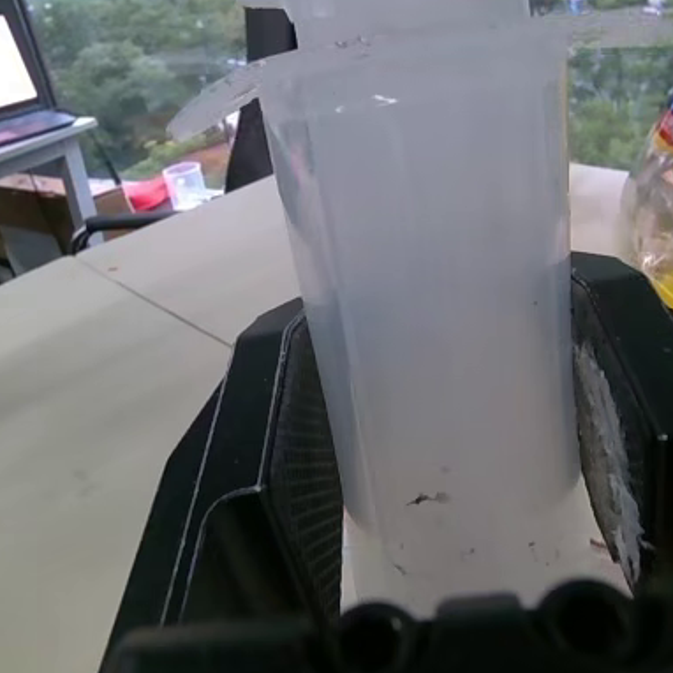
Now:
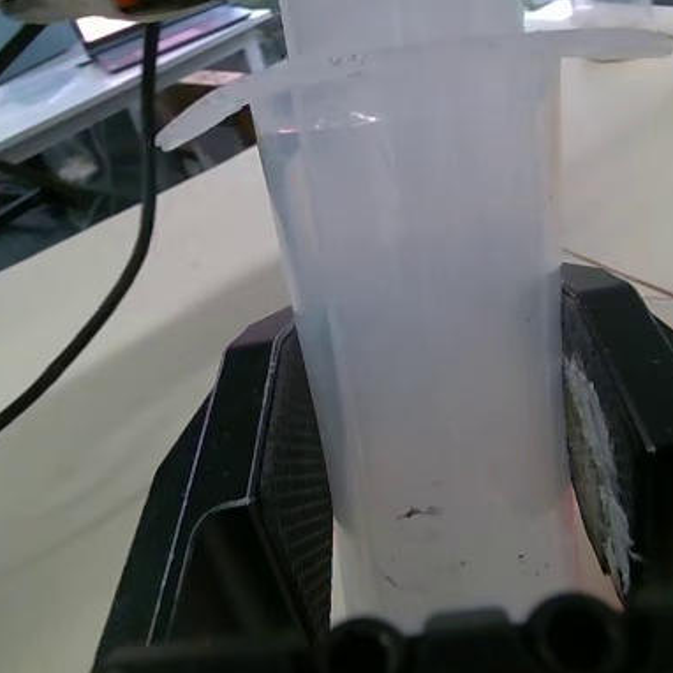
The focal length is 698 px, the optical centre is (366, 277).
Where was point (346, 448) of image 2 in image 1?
moved
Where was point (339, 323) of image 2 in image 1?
moved
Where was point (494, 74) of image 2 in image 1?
moved
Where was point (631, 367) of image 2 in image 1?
on the gripper
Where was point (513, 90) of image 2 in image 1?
moved
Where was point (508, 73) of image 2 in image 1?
moved
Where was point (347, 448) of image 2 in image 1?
moved
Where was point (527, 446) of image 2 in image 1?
moved
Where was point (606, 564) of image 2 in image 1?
on the gripper
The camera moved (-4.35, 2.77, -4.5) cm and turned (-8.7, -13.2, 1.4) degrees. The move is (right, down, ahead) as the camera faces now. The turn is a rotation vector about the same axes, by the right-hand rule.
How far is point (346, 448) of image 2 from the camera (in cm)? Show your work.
In image 1: it moved, so can't triangulate
Depth by eye ~ 8.4 cm
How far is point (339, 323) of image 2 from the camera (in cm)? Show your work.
In image 1: it moved, so can't triangulate
Depth by eye ~ 7.8 cm
